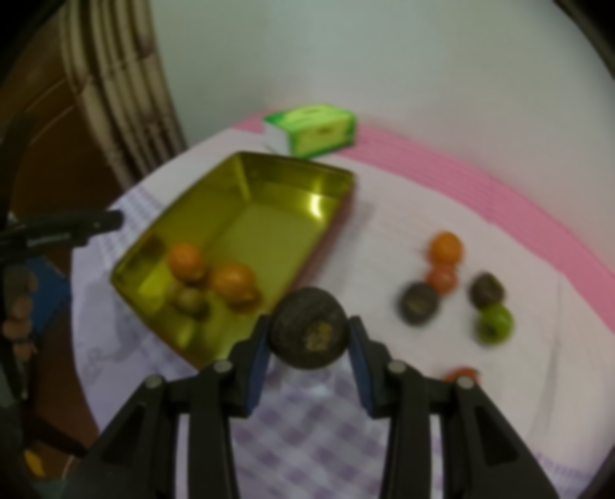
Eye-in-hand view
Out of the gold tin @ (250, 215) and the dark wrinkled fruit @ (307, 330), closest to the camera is the dark wrinkled fruit.
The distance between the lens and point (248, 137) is 17.1 in.
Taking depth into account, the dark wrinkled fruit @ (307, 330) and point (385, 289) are 5.1 in apart.
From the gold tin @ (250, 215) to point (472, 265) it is 10.5 in.
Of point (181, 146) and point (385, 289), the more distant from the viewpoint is point (181, 146).
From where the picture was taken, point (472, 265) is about 8.6 in away.
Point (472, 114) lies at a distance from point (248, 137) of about 17.1 in.
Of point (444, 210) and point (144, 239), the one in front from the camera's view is point (144, 239).
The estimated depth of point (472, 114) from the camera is 10.7 in.
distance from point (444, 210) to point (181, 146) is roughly 46.8 in
